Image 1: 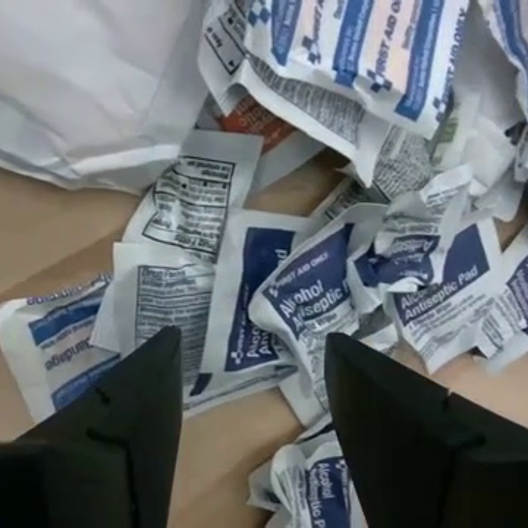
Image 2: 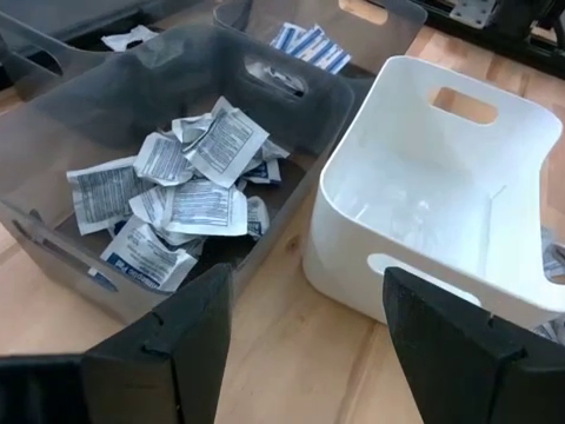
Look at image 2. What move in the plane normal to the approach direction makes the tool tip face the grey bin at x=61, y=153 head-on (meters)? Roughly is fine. Approximately 0.14 m to the left and 0.01 m up.
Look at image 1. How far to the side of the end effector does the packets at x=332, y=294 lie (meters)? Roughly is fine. That's 0.02 m to the right.
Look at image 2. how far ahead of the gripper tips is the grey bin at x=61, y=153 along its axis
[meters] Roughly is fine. About 0.14 m along the axis.
